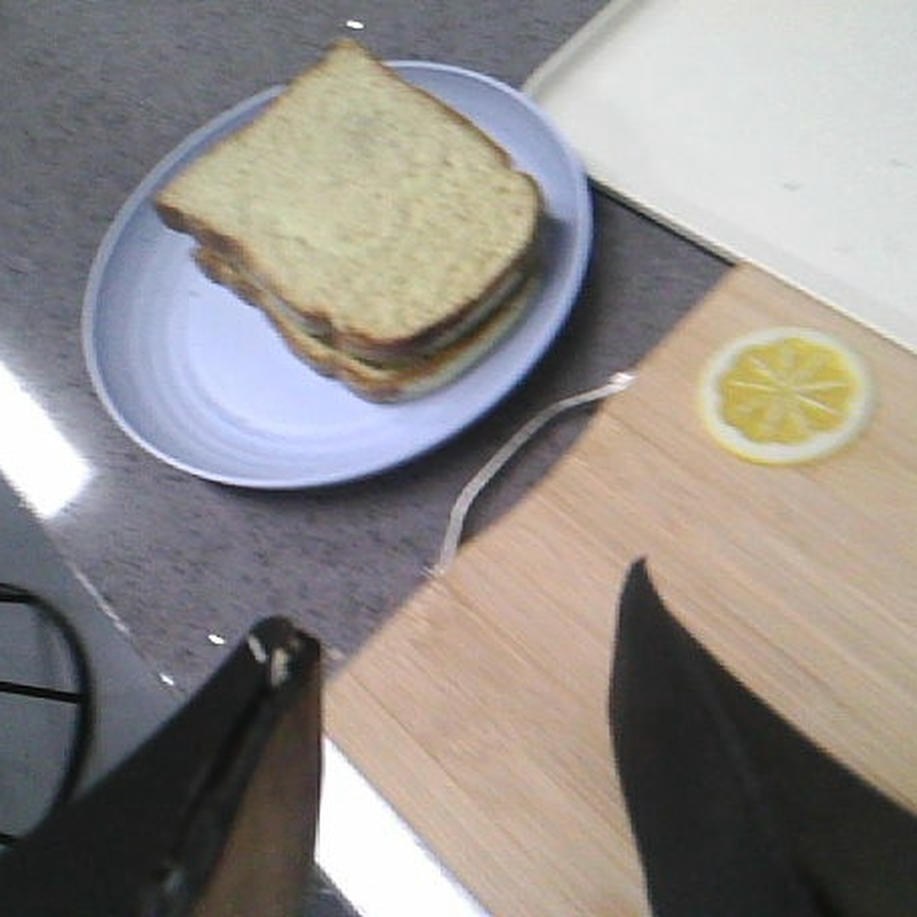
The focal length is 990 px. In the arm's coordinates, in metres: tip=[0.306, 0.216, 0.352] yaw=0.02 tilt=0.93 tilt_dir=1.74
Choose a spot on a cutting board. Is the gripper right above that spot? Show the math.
Cutting board: at (891, 586)
Spot straight below the gripper: (615, 895)
Gap right in the picture ≈ 0.098 m
Gap up in the picture ≈ 0.086 m
Picture right, in the arm's axes = (cos(yaw), sin(yaw)) = (cos(0.02), sin(0.02)) = (1.000, 0.020)
Picture up, in the arm's axes = (-sin(yaw), cos(yaw)) = (-0.020, 1.000)
Move = gap right × picture right + gap up × picture up = 0.098 × (1.000, 0.020) + 0.086 × (-0.020, 1.000) = (0.096, 0.088) m
New position = tip + move = (0.306, 0.216) + (0.096, 0.088) = (0.402, 0.304) m
Length of the move = √(0.096² + 0.088²) = 0.130 m
Lined up (within 0.02 m)? 0.130 ≥ 0.02, so no
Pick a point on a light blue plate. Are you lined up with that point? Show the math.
Light blue plate: at (190, 369)
Spot straight below the gripper: (615, 895)
Gap right in the picture ≈ -0.169 m
Gap up in the picture ≈ 0.221 m
Picture right, in the arm's axes = (cos(yaw), sin(yaw)) = (cos(0.02), sin(0.02)) = (1.000, 0.020)
Picture up, in the arm's axes = (-sin(yaw), cos(yaw)) = (-0.020, 1.000)
Move = gap right × picture right + gap up × picture up = -0.169 × (1.000, 0.020) + 0.221 × (-0.020, 1.000) = (-0.173, 0.218) m
New position = tip + move = (0.306, 0.216) + (-0.173, 0.218) = (0.133, 0.434) m
Length of the move = √((-0.173)² + 0.218²) = 0.278 m
Lined up (within 0.02 m)? 0.278 ≥ 0.02, so no
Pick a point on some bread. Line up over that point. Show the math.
Bread: at (362, 208)
Spot straight below the gripper: (615, 895)
Gap right in the picture ≈ -0.070 m
Gap up in the picture ≈ 0.246 m
Picture right, in the arm's axes = (cos(yaw), sin(yaw)) = (cos(0.02), sin(0.02)) = (1.000, 0.020)
Picture up, in the arm's axes = (-sin(yaw), cos(yaw)) = (-0.020, 1.000)
Move = gap right × picture right + gap up × picture up = -0.070 × (1.000, 0.020) + 0.246 × (-0.020, 1.000) = (-0.075, 0.245) m
New position = tip + move = (0.306, 0.216) + (-0.075, 0.245) = (0.231, 0.461) m
Length of the move = √((-0.075)² + 0.245²) = 0.256 m
Lined up to begin with (within 0.02 m)? 0.256 ≥ 0.02, so no
